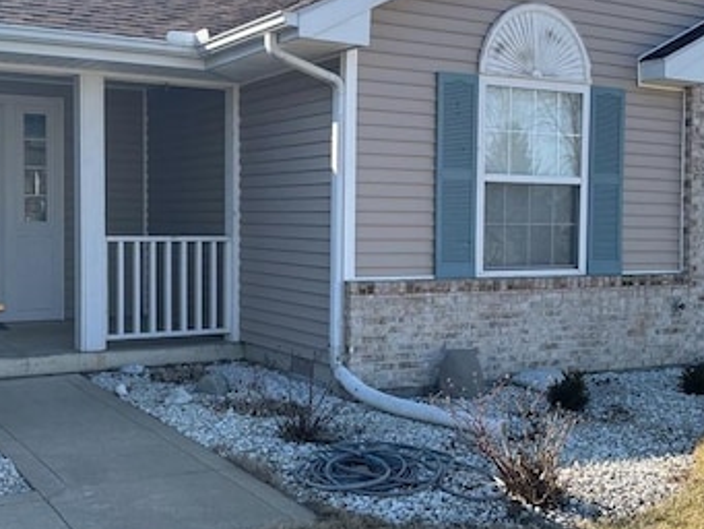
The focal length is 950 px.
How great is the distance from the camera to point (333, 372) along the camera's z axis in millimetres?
7572

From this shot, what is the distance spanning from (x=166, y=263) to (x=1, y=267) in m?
2.21

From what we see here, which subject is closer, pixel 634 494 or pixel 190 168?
pixel 634 494

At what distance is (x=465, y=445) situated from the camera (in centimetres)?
623

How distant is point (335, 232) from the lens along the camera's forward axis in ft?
24.7

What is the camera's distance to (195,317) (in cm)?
928

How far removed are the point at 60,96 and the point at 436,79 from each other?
4.39m

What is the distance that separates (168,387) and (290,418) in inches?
65.2

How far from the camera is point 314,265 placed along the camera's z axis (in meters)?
7.84

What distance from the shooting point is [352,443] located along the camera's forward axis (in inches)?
241

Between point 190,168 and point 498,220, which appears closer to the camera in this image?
point 498,220

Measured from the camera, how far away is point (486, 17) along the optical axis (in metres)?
8.02

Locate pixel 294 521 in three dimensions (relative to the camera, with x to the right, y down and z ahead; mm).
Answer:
(-284, 1262, 4683)

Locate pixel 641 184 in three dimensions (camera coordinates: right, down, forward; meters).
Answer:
(2.76, -0.76, 9.09)

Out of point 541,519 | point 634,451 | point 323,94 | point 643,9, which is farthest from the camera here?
point 643,9

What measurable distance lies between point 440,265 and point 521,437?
2.29m

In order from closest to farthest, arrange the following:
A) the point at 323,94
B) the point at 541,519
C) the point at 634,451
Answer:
1. the point at 541,519
2. the point at 634,451
3. the point at 323,94

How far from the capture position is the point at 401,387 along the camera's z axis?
306 inches

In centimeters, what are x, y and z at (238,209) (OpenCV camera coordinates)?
(-108, -52, 907)

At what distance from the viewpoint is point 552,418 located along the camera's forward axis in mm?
5689

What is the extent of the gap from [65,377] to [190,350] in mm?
1225

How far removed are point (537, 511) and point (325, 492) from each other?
1.13 metres

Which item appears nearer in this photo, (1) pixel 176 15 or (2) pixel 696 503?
(2) pixel 696 503
